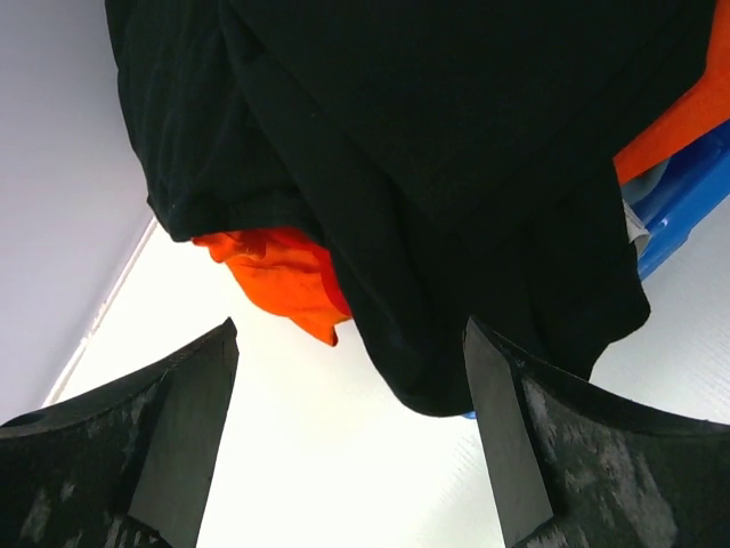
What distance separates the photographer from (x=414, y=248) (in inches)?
6.84

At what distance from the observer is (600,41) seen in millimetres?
149

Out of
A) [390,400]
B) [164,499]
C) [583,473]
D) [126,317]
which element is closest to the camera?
[583,473]

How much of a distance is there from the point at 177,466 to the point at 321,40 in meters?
0.14

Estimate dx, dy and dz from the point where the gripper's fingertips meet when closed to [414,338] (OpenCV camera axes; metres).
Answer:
(0.025, 0.006, 0.034)

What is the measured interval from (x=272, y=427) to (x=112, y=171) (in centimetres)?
26.7

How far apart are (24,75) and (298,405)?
30.9 cm

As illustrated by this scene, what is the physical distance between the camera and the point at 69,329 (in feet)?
1.63

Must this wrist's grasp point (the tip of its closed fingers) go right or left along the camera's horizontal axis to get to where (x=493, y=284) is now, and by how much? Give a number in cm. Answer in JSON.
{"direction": "right", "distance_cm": 5.4}

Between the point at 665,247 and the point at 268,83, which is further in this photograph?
the point at 665,247

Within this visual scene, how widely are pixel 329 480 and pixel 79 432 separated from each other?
12.70 inches

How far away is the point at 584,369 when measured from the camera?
0.19m

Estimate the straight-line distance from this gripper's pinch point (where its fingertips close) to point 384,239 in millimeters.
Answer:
39

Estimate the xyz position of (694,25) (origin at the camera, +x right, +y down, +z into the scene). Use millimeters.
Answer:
(112, -86, 152)

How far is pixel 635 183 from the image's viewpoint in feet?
0.59

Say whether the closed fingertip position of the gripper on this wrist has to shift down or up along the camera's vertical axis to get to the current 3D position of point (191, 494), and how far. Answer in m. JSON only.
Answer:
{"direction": "down", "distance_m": 0.034}

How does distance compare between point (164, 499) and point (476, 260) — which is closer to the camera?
point (164, 499)

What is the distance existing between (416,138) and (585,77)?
0.06m

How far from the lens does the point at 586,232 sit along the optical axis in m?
0.16

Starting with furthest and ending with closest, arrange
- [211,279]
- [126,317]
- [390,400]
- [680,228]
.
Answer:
1. [126,317]
2. [211,279]
3. [390,400]
4. [680,228]

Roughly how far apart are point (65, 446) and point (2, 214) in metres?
0.39

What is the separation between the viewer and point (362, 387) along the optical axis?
0.34 metres

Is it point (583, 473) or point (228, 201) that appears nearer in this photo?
point (583, 473)

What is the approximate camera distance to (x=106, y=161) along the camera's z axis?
0.39 metres

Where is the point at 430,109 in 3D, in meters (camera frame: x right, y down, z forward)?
(0.021, -0.057, 0.152)

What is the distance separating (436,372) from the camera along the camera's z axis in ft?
0.66

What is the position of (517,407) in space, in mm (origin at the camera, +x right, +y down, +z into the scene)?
(33, 29, 98)
